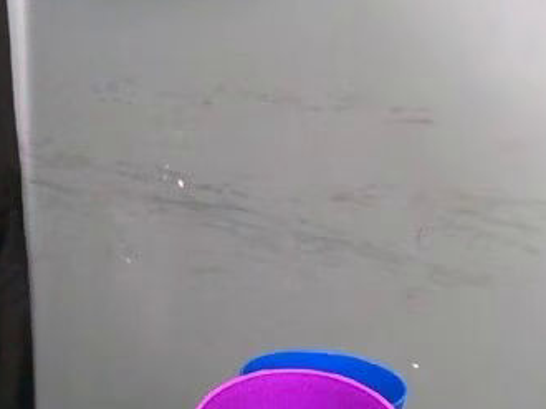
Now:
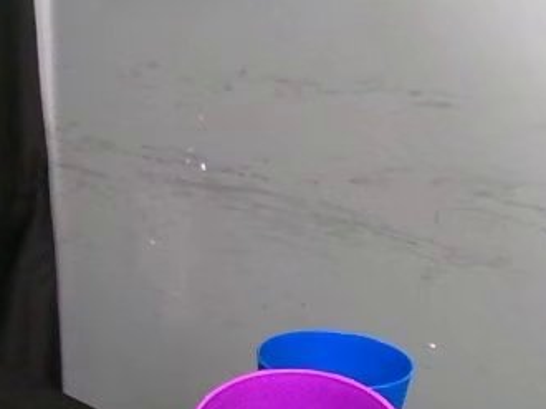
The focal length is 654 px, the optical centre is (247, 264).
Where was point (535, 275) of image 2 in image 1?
[519, 294]
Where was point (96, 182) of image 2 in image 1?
[70, 200]
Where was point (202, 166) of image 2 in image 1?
[180, 183]
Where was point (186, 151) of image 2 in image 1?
[163, 167]
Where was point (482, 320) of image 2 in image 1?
[466, 339]
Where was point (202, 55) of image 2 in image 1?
[180, 70]
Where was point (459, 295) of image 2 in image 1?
[442, 314]
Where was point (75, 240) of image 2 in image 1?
[48, 259]
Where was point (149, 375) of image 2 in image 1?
[124, 397]
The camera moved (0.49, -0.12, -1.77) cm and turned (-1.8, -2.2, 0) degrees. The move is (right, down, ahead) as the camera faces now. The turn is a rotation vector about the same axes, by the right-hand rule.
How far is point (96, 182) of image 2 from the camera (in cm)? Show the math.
In image 1: (70, 200)
Lens distortion: small
With the camera's turn undone = (70, 200) rotated by (1.8, 2.2, 0) degrees = (96, 180)
Shift in y = 180 - 182 = -2 px, too small to triangulate
Depth by eye ≈ 94.8 cm
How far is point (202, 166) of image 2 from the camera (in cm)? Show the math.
In image 1: (180, 183)
Lens distortion: small
With the camera's turn undone = (180, 183) rotated by (1.8, 2.2, 0) degrees = (205, 162)
Shift in y = 162 - 166 = -4 px, too small to triangulate
Depth by eye ≈ 81.4 cm
